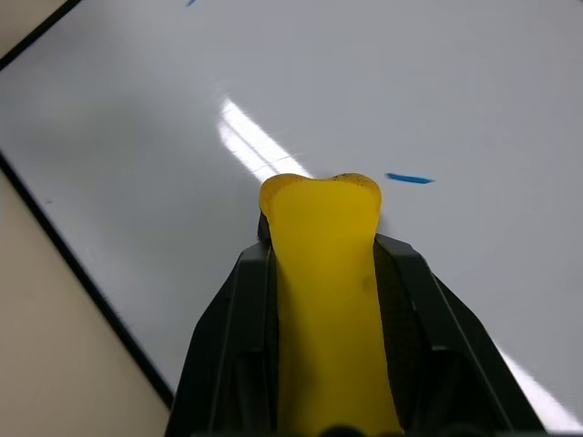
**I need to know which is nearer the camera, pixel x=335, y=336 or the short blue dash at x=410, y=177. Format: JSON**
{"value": "pixel x=335, y=336"}

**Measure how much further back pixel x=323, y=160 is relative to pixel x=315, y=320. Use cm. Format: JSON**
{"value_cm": 5.4}

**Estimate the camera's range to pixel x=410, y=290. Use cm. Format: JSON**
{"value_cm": 7.0}

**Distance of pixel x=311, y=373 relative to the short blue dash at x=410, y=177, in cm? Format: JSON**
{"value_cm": 8.3}

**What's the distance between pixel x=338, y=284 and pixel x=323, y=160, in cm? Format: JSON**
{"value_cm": 6.2}

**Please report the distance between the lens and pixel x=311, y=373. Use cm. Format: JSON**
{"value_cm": 8.1}

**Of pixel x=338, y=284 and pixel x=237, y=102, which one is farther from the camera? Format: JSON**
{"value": "pixel x=237, y=102"}

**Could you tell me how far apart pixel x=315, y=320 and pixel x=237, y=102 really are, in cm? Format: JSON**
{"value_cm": 9.9}

